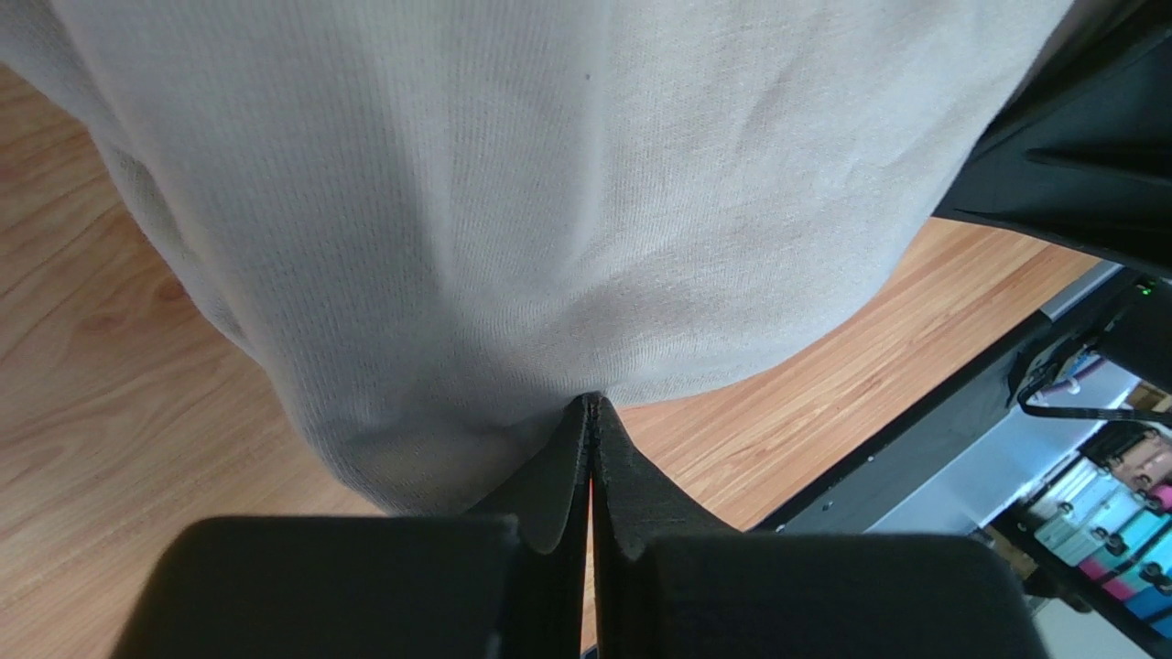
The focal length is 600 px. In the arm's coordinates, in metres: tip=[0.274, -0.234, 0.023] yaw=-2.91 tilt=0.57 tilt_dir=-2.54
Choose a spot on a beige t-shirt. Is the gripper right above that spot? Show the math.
Beige t-shirt: at (551, 207)
Going straight down, the gripper lands at: (576, 392)
Offset right in the image ≈ -0.006 m
Offset up in the image ≈ 0.055 m
Image right, in the arm's axes = (cos(yaw), sin(yaw)) = (cos(-2.91), sin(-2.91)) = (-0.973, -0.230)
Image up, in the arm's axes = (-sin(yaw), cos(yaw)) = (0.230, -0.973)
Move = offset right × image right + offset up × image up = -0.006 × (-0.973, -0.230) + 0.055 × (0.230, -0.973) = (0.018, -0.052) m
Goal = tip + move = (0.274, -0.234) + (0.018, -0.052) = (0.292, -0.286) m
Length of the move = √(0.018² + (-0.052)²) = 0.055 m
Lined up (within 0.02 m)? 0.055 ≥ 0.02, so no
